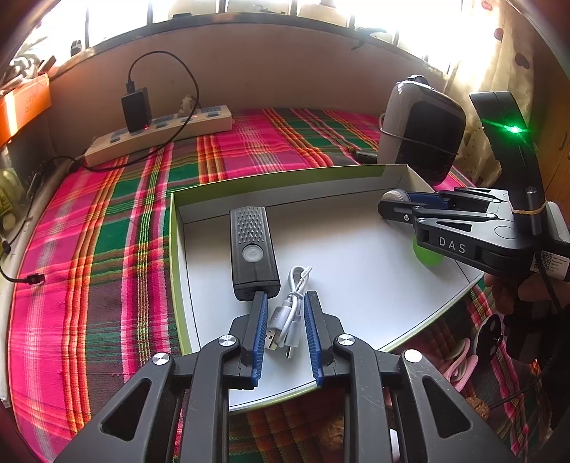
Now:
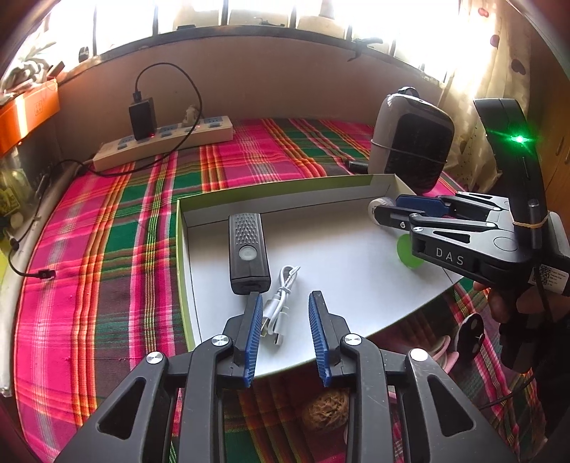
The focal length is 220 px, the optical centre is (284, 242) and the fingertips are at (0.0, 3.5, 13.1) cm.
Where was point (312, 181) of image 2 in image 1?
[319, 172]
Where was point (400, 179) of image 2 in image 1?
[412, 170]
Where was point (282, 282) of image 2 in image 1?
[292, 286]
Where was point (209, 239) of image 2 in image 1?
[207, 237]
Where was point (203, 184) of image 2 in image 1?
[201, 176]
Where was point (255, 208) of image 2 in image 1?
[259, 201]
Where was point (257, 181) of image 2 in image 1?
[260, 171]
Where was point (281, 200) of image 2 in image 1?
[287, 192]
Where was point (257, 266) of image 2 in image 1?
[263, 269]
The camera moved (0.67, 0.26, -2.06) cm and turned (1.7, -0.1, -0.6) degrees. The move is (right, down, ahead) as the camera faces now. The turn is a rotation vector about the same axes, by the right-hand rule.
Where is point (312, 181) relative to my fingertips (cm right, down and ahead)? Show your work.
Same point in image 1: (319, 172)
Lens distortion: small
Corrected for the turn = (319, 172) rotated by (-1.7, 0.1, 0.6) degrees = (320, 179)
Shift in x = 320 - 312 = 8 px, too small to triangulate
Estimated depth: about 20.4 cm
Right of the camera: about 2.7 cm
Down from the camera: about -5.8 cm
Offset = (right, down, depth) - fingertips = (2.7, -5.8, 20.4) - (0.0, 3.5, 13.1) = (2.7, -9.3, 7.3) cm
Between the fingers? no
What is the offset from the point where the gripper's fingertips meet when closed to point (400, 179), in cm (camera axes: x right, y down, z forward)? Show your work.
Same point in image 1: (412, 170)
Lens distortion: too large to triangulate
Estimated depth: about 22.8 cm
Right of the camera: about 13.7 cm
Down from the camera: about -7.4 cm
Offset = (right, down, depth) - fingertips = (13.7, -7.4, 22.8) - (0.0, 3.5, 13.1) = (13.7, -10.9, 9.7) cm
Between the fingers? no
